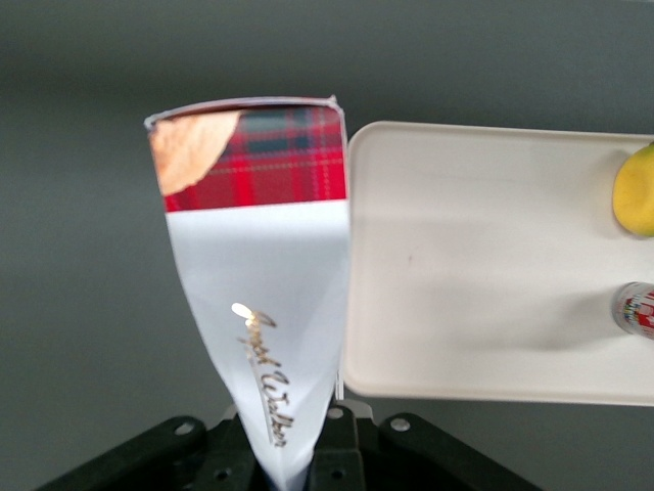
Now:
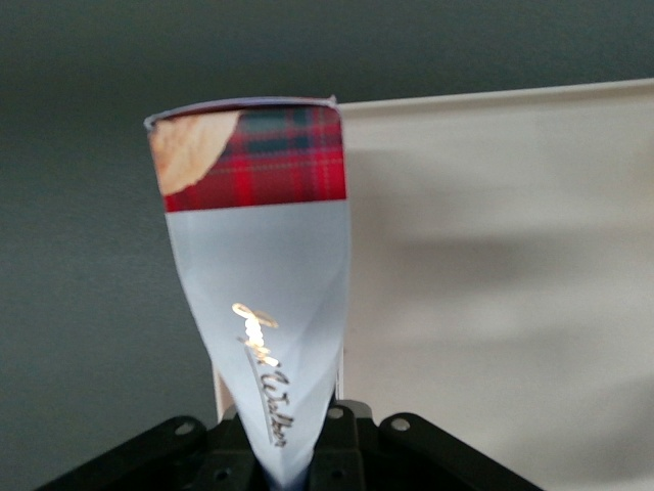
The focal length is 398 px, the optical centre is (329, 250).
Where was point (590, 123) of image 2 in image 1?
[561, 151]
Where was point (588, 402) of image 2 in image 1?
[540, 306]
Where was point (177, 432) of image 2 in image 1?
on the gripper
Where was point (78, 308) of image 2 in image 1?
hidden
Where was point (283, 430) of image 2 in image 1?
moved
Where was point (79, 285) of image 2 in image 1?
hidden
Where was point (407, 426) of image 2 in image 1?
on the gripper
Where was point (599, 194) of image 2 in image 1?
[561, 191]
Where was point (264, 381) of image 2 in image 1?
moved
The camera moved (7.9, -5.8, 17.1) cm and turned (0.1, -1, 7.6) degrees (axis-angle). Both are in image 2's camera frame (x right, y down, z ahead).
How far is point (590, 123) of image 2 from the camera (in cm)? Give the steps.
In image 1: (561, 151)
Lens distortion: small
Without the rotation = (561, 151) rotated by (-0.1, 1, -7.6) degrees = (555, 120)
Disparity in x = 555 - 590 = -35 px
Pixels from centre = 555 - 329 = 226 px
Depth = (focal length * move right - pixels from centre * move ahead) / disparity = (398 * 7.9 - 226 * 17.1) / (-35) = (3144.2 - 3864.6) / (-35) = -720.4 / (-35) = 20.6 cm
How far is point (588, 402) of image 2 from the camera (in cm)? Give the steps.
In image 1: (540, 306)
Lens distortion: small
Without the rotation = (540, 306) rotated by (-0.1, 1, -7.6) degrees = (555, 278)
Disparity in y = 278 - 402 = -124 px
Pixels from centre = 278 - 250 = 28 px
Depth = (focal length * move down - pixels from centre * move ahead) / disparity = (398 * (-5.8) - 28 * 17.1) / (-124) = (-2308.4 - 478.8) / (-124) = -2787.2 / (-124) = 22.5 cm
